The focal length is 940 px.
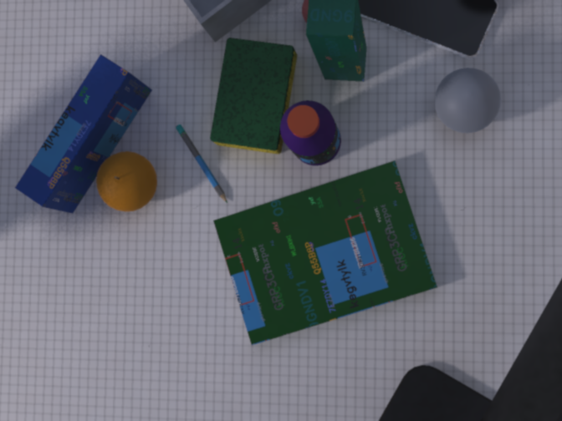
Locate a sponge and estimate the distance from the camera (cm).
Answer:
(253,95), 101.5 cm

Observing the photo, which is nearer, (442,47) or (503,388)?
(503,388)

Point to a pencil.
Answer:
(201, 162)

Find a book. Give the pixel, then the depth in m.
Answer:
[324, 253], 1.007 m

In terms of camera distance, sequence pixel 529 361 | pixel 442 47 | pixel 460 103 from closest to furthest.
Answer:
pixel 529 361 < pixel 460 103 < pixel 442 47

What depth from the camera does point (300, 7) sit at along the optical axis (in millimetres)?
1050

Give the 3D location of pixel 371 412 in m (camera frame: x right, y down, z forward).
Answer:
(0.096, 0.215, 1.004)

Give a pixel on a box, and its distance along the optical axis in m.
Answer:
[337,38], 0.859 m

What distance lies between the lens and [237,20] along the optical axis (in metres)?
1.043

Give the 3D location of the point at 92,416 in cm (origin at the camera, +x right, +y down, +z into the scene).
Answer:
(-21.0, 22.9, 104.5)

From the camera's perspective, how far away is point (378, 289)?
99.6cm

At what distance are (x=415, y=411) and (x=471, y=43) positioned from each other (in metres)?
0.395

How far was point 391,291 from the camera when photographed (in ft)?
3.262

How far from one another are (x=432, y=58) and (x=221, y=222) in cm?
29.0

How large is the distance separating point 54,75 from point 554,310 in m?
0.608

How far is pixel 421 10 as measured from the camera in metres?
1.023

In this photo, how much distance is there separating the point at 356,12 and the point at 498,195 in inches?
10.78

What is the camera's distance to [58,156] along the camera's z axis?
98.0cm

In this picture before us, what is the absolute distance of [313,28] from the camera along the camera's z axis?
851 mm

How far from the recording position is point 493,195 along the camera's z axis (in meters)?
1.005
